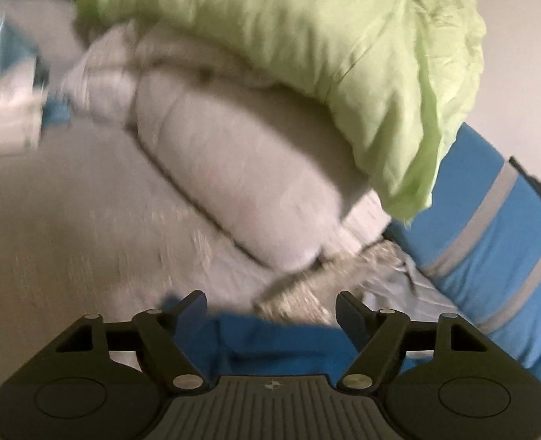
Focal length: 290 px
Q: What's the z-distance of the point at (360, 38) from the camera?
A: 18.9 cm
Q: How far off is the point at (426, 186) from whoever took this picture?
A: 21.6 cm
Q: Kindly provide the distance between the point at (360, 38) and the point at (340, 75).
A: 4.0 cm
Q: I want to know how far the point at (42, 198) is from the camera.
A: 23.3 cm
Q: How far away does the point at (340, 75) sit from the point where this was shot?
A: 19.9 cm
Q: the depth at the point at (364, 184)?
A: 28.5 cm
